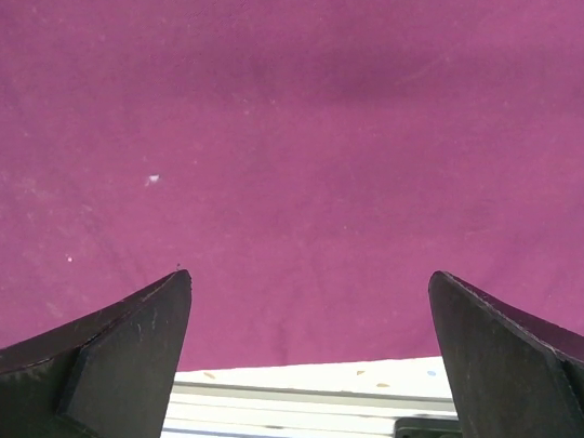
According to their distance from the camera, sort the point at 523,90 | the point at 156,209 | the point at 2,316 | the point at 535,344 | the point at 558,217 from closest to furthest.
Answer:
the point at 535,344, the point at 523,90, the point at 558,217, the point at 156,209, the point at 2,316

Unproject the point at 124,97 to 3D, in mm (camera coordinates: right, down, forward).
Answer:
(-86, -62, 225)

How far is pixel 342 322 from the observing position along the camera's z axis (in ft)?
0.99

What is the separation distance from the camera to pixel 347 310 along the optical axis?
29.4 centimetres

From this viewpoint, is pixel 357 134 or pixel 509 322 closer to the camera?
pixel 509 322

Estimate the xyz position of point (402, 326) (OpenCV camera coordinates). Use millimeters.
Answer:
(78, 76, 295)

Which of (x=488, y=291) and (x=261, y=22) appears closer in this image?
(x=261, y=22)

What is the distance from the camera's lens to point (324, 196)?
0.798ft

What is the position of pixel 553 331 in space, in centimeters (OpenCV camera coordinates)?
(5.6, 2.4, 8.8)

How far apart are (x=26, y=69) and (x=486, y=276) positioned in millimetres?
282

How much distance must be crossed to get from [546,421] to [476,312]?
35 mm

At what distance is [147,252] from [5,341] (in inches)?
7.49

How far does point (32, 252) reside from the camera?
11.91 inches

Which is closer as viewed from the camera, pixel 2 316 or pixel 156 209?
pixel 156 209

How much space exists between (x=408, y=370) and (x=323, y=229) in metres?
0.15

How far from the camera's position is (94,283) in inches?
12.32

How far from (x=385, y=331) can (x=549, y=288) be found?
0.11m

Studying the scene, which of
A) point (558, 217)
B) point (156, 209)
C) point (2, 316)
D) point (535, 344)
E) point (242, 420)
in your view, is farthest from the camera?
point (242, 420)

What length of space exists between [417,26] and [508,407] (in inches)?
6.28

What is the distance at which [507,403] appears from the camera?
87 mm

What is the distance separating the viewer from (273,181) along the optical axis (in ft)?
0.79

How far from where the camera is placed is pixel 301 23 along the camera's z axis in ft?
0.63

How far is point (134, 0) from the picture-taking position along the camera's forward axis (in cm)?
19.7
